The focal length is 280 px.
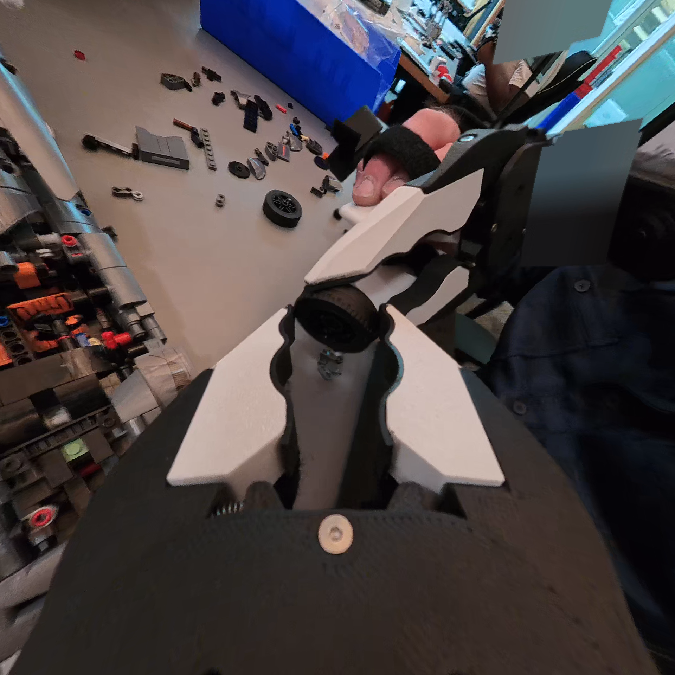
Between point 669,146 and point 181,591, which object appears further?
point 669,146

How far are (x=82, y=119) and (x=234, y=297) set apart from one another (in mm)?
214

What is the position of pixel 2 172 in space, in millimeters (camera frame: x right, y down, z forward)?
(-160, -79, 135)

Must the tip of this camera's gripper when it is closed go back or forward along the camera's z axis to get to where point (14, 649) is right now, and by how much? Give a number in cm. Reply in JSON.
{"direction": "back", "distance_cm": 4.5}

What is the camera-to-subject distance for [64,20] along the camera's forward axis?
300 mm

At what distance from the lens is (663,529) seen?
194 millimetres

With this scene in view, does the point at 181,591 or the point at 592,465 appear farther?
the point at 592,465

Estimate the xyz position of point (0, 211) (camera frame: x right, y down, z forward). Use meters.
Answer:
(-0.155, -0.058, 0.130)

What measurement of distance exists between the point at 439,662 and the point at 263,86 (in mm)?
600

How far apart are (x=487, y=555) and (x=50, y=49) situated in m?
0.491

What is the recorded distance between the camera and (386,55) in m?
0.512

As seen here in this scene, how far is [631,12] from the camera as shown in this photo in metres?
3.156

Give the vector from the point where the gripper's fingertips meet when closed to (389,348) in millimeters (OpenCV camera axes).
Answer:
(19, 19, -48)

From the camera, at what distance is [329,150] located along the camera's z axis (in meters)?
0.447

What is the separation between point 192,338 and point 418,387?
18.9 cm

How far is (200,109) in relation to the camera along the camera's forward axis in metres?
0.340

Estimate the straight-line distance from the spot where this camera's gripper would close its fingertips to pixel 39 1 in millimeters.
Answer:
477

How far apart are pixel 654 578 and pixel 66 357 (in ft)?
1.272

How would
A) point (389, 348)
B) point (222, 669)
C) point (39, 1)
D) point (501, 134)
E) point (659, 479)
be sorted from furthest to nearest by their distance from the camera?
point (39, 1) → point (659, 479) → point (501, 134) → point (389, 348) → point (222, 669)

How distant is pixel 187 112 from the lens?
1.074 feet

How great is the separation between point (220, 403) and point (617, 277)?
366mm

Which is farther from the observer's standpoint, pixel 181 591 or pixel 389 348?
pixel 389 348

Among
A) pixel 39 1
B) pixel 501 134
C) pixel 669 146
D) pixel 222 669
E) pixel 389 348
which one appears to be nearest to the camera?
pixel 222 669

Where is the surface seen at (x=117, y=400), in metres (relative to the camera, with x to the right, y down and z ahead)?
(-0.106, 0.031, 0.137)

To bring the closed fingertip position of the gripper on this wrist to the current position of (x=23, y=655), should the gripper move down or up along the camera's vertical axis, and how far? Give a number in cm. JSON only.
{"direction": "down", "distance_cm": 6.1}

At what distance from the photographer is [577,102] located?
124.20 inches

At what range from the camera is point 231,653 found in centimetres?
3.8
